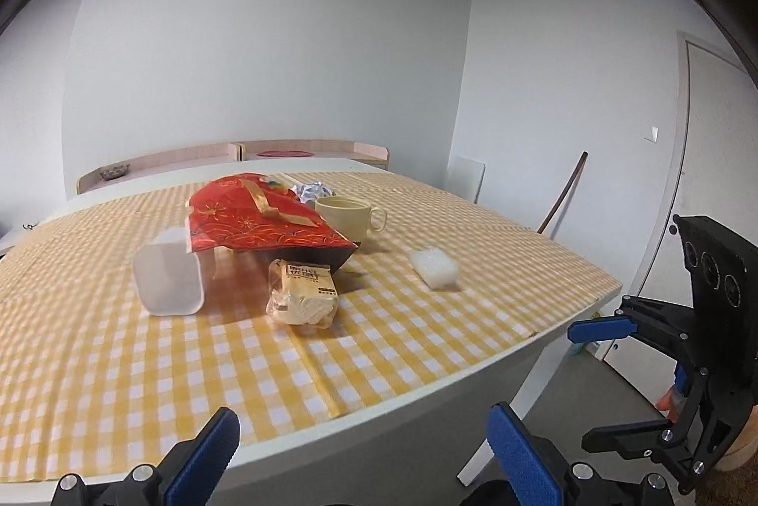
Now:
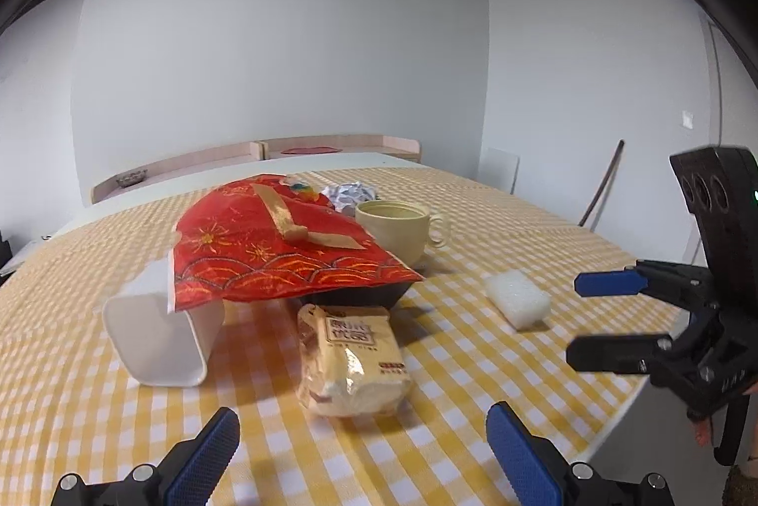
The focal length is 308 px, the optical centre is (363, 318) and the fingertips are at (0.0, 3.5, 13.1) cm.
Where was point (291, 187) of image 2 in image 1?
[268, 183]
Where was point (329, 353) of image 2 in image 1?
[287, 281]
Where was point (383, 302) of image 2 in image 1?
[328, 263]
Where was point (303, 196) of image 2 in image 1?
[276, 190]
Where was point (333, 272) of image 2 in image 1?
[294, 237]
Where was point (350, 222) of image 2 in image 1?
[309, 209]
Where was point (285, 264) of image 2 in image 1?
[263, 230]
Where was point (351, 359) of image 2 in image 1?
[301, 286]
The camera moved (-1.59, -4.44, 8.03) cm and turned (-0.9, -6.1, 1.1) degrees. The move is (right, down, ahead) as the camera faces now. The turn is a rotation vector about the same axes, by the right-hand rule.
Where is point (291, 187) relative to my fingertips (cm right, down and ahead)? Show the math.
Match in image 1: (268, 183)
Lens distortion: too large to triangulate
Depth by eye ≈ 22.9 cm
Right of the camera ≈ -5.8 cm
Down from the camera ≈ -10.6 cm
Offset = (right, down, depth) - fingertips = (-5.8, -10.6, 22.9) - (0.0, 3.5, 13.1) = (-5.8, -14.1, 9.8) cm
Between the fingers? no
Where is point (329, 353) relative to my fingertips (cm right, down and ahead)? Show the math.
Match in image 1: (287, 281)
Lens distortion: small
Corrected for the turn = (287, 281) rotated by (0.9, 6.1, -1.1) degrees = (320, 278)
Parallax in y = 278 - 353 = -75 px
Pixels from centre = 278 - 318 = -40 px
Depth = (focal length * move down - pixels from centre * move ahead) / parallax = (308 * (-4.44) - (-40) * 8.03) / (-75) = (-1367.52 - (-321.2)) / (-75) = -1046.32 / (-75) = 14.0 cm
Right of the camera = (x - centre x) * depth / focal length = (329 - 363) * 14.0 / 308 = -1.5 cm
Down from the camera = (y - centre y) * depth / focal length = (353 - 318) * 14.0 / 308 = 1.6 cm
Offset = (right, down, depth) - fingertips = (-1.5, 1.6, 14.0) - (0.0, 3.5, 13.1) = (-1.5, -1.9, 0.9) cm
Between the fingers? maybe
